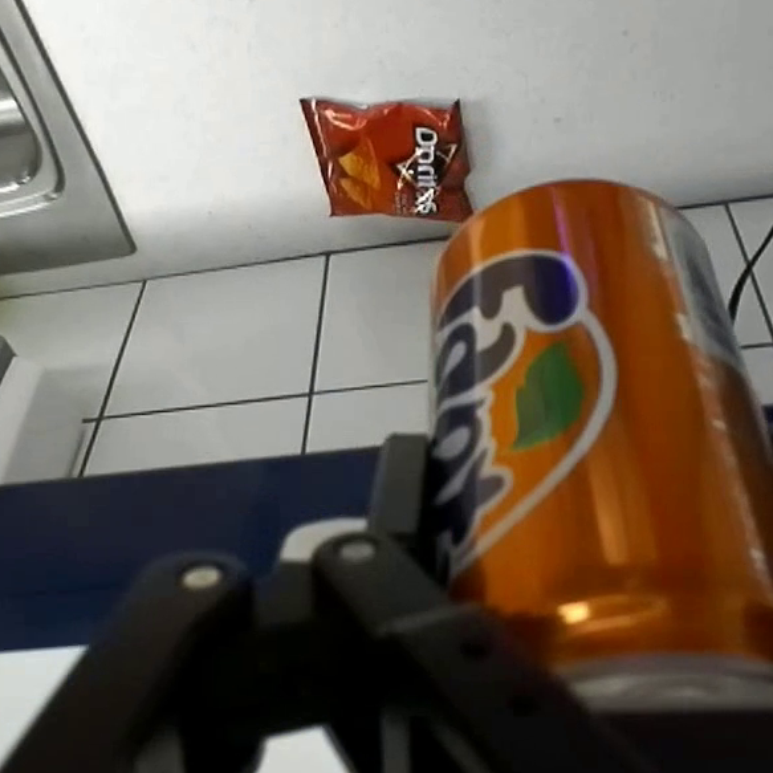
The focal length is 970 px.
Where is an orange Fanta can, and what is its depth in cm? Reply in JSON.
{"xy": [606, 442], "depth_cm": 13.4}
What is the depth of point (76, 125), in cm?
90.4
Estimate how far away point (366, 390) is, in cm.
86.0
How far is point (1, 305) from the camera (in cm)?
103.9
